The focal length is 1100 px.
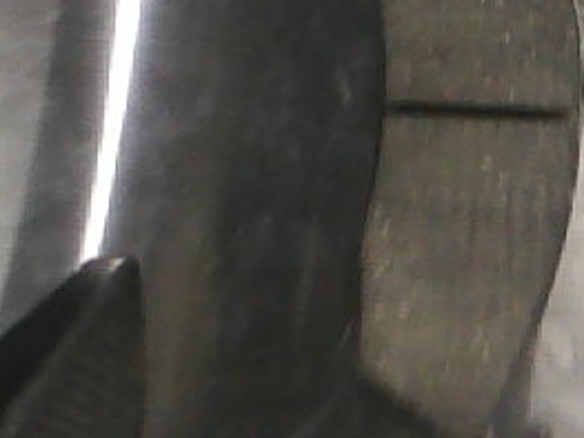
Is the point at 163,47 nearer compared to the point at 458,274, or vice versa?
the point at 458,274

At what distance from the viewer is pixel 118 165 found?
21.4cm

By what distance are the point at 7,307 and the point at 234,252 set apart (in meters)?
0.045

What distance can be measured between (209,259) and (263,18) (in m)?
0.046

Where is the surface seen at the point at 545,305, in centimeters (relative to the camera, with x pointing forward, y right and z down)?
(18.9, 4.3, 1.5)

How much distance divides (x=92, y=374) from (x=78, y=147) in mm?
116

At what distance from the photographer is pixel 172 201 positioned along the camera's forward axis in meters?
0.213

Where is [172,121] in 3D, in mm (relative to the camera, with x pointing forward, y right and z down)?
(212, -23, -18)

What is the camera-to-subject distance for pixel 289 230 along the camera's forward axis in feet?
0.686

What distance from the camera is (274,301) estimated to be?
211mm

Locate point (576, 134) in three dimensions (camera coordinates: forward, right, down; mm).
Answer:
(184, 48, -14)

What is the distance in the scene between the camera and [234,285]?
0.212 metres

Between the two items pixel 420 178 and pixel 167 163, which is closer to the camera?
pixel 420 178

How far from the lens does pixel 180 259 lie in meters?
0.214

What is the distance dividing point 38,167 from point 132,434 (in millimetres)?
106

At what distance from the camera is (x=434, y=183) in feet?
0.627

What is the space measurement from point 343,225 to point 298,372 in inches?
1.12

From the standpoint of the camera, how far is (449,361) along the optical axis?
0.193 metres

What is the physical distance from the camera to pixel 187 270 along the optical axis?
214 mm

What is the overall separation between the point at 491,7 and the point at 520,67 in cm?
1.2
